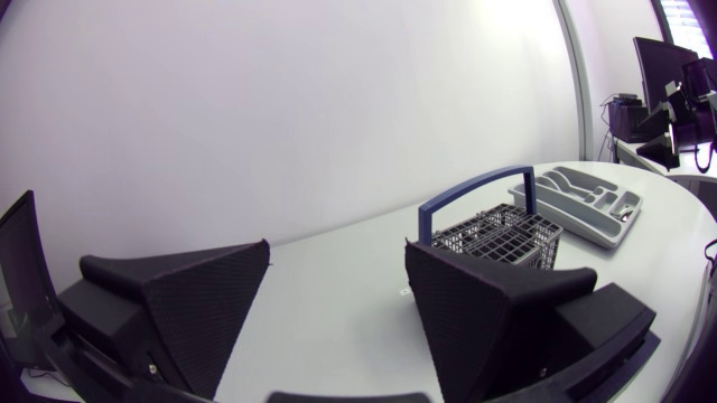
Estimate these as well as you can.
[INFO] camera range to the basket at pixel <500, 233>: 32.5 centimetres
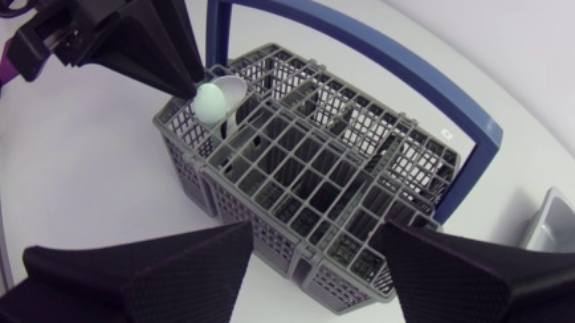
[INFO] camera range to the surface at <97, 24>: 11.4 centimetres
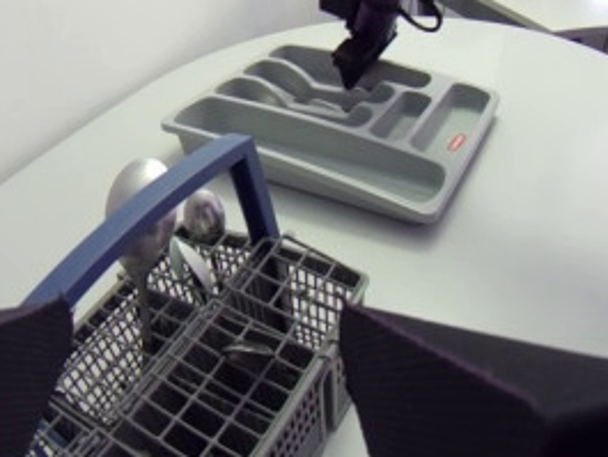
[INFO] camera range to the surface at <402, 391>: 7.8 centimetres
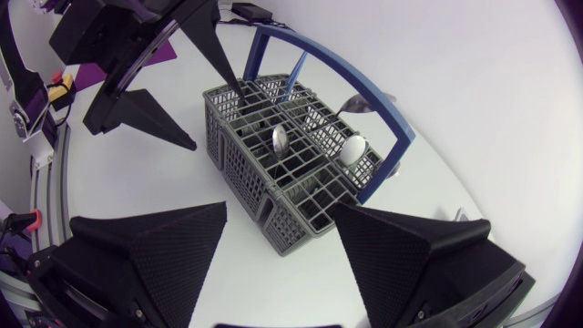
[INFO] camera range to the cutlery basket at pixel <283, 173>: 20.3 centimetres
